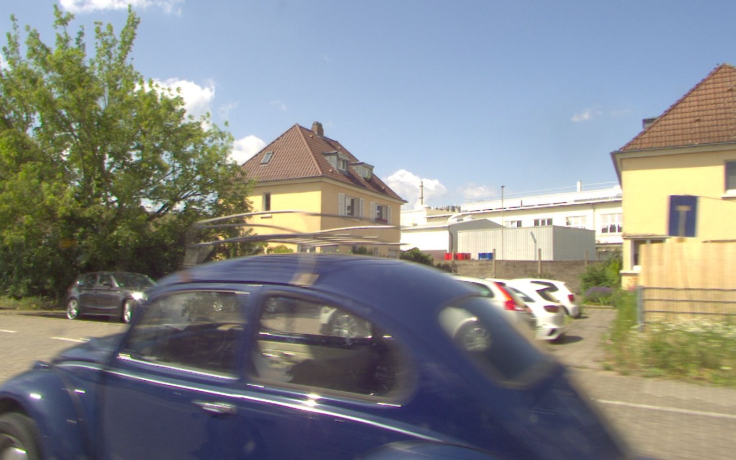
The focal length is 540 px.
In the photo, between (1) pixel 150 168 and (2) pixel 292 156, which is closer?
(1) pixel 150 168

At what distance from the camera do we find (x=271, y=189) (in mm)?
32234

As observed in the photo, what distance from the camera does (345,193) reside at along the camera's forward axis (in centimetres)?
3313

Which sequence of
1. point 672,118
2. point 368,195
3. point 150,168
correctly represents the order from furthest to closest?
point 368,195 > point 672,118 > point 150,168

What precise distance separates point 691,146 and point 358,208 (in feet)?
59.2

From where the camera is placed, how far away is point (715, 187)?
22.5m

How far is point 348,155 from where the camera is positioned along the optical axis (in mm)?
39598

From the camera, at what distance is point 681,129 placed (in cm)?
2375

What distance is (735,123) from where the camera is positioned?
2296 cm

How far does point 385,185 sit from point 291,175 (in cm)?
1060

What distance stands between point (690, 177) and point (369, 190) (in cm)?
1768

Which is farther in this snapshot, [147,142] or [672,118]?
[672,118]

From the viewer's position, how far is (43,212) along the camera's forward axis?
47.5 feet

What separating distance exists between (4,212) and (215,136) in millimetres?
7627

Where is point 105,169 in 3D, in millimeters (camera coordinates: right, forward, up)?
(-9193, 18465, 2047)

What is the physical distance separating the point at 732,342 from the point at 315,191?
2453 cm

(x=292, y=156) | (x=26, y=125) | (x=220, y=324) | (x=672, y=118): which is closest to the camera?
(x=220, y=324)

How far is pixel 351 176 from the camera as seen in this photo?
35.5 metres

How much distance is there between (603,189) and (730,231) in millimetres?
57825

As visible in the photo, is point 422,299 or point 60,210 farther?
point 60,210

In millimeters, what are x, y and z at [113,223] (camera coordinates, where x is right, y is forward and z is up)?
(-9279, 19187, 211)

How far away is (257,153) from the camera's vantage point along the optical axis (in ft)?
113

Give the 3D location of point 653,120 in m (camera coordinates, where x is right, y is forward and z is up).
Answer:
(13.14, 26.41, 4.83)
